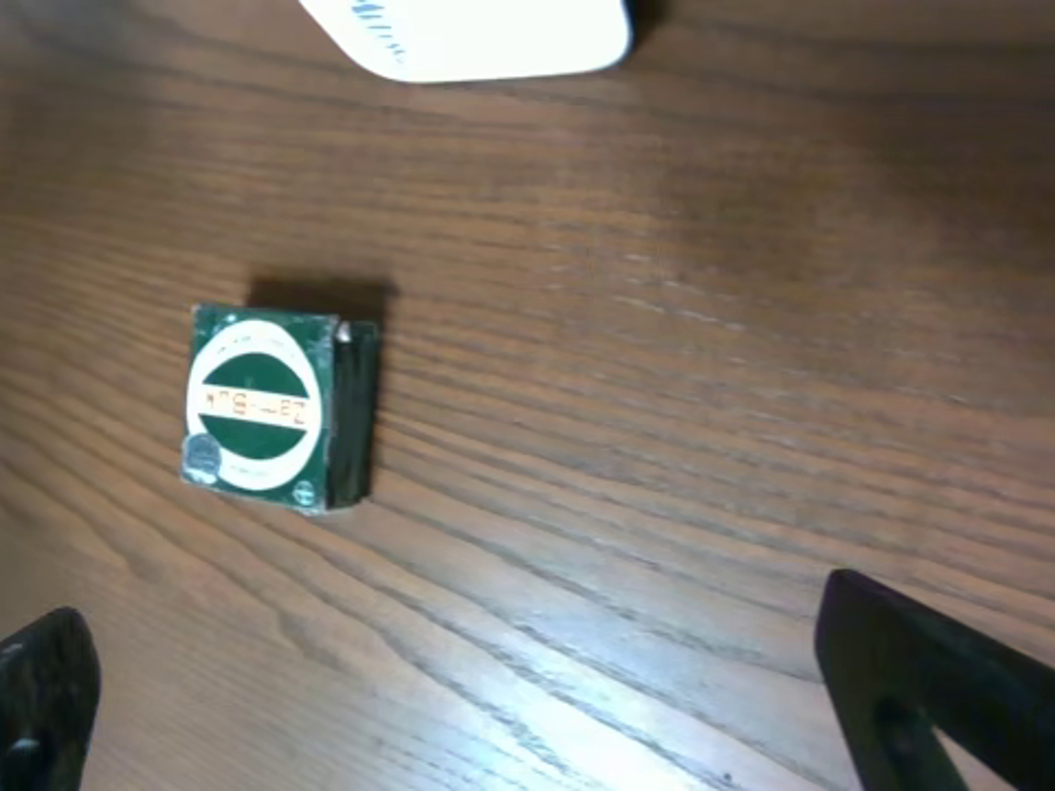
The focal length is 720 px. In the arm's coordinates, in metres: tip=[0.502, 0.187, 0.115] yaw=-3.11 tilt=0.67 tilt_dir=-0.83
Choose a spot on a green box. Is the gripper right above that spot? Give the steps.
Green box: at (280, 387)
Going straight down, the gripper lands at: (631, 541)
Gap right in the picture ≈ -0.104 m
Gap up in the picture ≈ 0.044 m
Picture right, in the arm's axes = (cos(yaw), sin(yaw)) = (cos(-3.11), sin(-3.11)) = (-1.000, -0.032)
Picture up, in the arm's axes = (-sin(yaw), cos(yaw)) = (0.032, -1.000)
Move = gap right × picture right + gap up × picture up = -0.104 × (-1.000, -0.032) + 0.044 × (0.032, -1.000) = (0.105, -0.041) m
Target = tip + move = (0.502, 0.187) + (0.105, -0.041) = (0.607, 0.146) m
Distance to move = √(0.105² + (-0.041)²) = 0.113 m
Lined up (within 0.02 m)? 0.113 ≥ 0.02, so no
